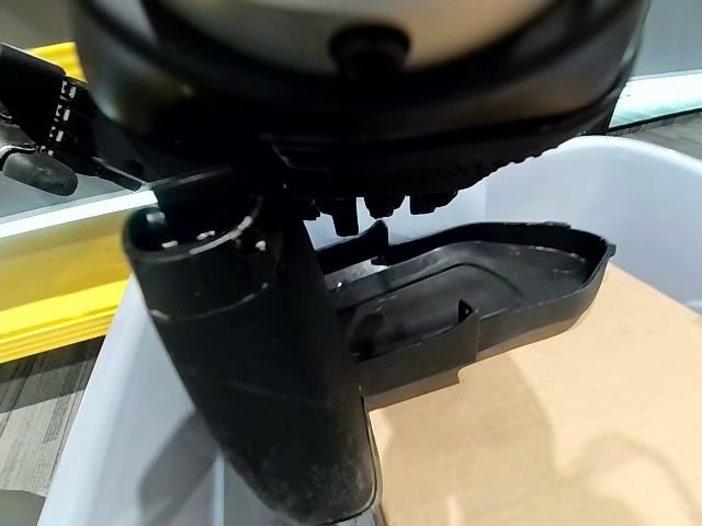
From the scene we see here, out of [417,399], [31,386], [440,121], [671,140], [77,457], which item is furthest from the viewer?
[671,140]

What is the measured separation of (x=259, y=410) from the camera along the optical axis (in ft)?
0.261

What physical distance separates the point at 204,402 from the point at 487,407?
13.9cm

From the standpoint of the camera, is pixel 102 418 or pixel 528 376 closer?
pixel 102 418

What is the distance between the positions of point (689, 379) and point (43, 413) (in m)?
0.962

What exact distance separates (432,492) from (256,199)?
141mm

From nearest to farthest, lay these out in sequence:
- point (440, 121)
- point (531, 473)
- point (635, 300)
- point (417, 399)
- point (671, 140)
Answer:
point (440, 121) → point (531, 473) → point (417, 399) → point (635, 300) → point (671, 140)

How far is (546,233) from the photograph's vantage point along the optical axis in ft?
0.922

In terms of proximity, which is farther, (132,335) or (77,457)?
(132,335)

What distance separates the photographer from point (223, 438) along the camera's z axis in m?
0.085

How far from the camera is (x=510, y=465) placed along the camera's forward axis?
0.145 metres

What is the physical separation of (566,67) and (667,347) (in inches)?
8.20

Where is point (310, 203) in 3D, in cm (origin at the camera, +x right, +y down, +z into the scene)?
(-1.1, -2.0, 9.1)

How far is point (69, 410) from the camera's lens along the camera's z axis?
0.654m

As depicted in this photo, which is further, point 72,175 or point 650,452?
point 72,175

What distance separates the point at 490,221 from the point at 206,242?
28.7cm

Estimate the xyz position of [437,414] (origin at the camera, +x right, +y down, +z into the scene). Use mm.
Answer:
(43, 70, 166)

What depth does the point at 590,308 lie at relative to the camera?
210 mm

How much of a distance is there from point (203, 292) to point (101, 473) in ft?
0.303

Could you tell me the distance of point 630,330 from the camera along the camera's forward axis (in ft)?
0.640

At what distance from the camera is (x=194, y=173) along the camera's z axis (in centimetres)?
6.2

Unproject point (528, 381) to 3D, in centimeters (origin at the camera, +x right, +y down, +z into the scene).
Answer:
(9.3, 5.6, 17.5)

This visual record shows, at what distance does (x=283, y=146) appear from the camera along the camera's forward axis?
58 mm
